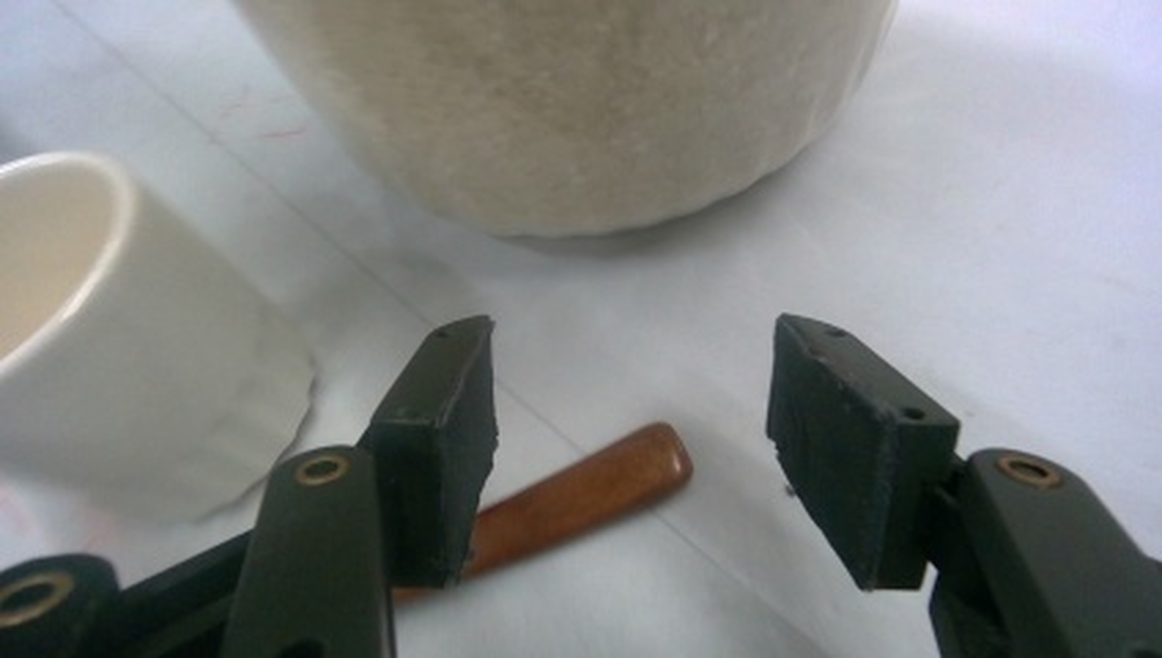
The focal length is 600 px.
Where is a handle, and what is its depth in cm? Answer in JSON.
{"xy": [590, 494], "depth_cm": 13.0}
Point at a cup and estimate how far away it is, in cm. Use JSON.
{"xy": [124, 330], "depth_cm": 10.7}
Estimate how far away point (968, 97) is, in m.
0.176
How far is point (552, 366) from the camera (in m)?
0.156
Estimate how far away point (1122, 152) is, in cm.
15.6
